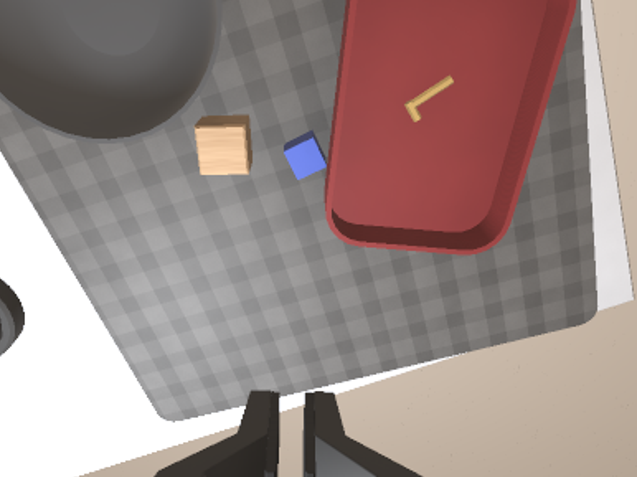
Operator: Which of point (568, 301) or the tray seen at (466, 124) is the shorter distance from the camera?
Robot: tray seen at (466, 124)
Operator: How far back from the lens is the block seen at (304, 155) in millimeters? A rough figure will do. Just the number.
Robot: 369
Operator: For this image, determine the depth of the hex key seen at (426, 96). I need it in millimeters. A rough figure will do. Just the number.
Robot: 369
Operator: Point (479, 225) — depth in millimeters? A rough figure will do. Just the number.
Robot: 414
